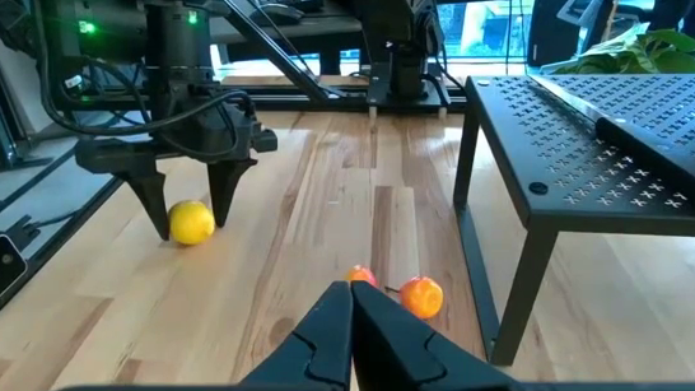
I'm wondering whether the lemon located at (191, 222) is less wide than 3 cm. No.
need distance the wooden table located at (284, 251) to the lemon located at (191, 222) 9.3 cm.
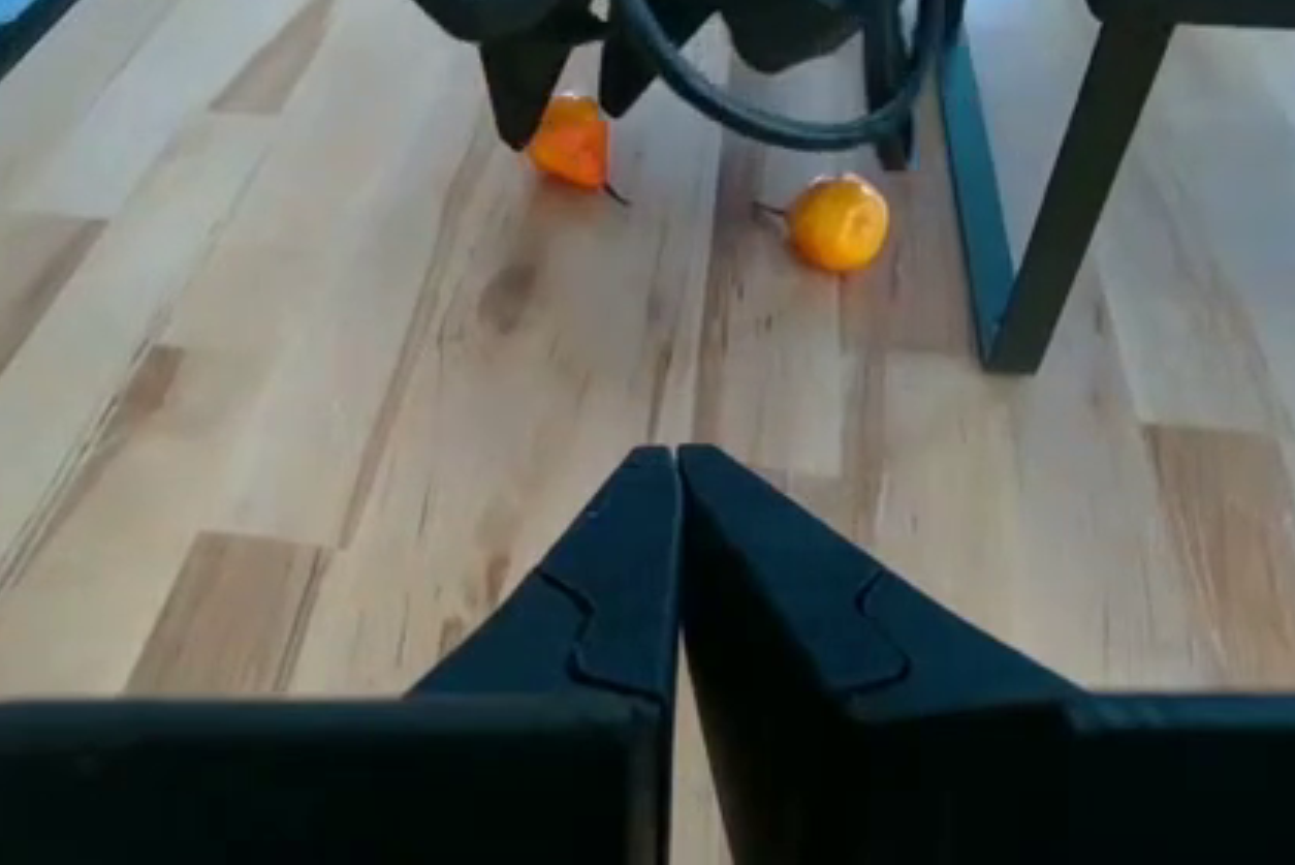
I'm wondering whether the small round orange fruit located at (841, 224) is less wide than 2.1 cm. No.
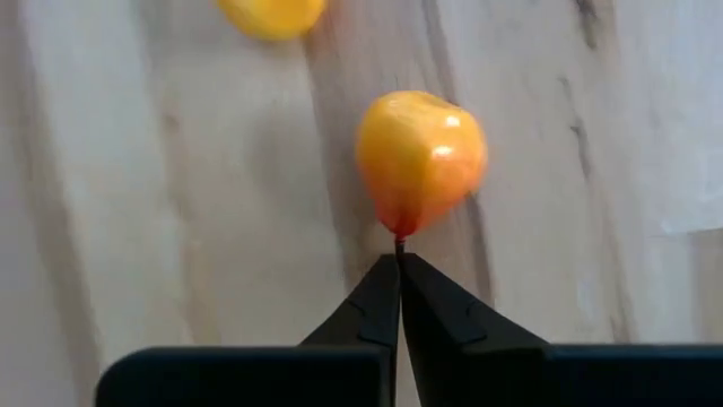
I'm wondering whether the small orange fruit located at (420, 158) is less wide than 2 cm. No.
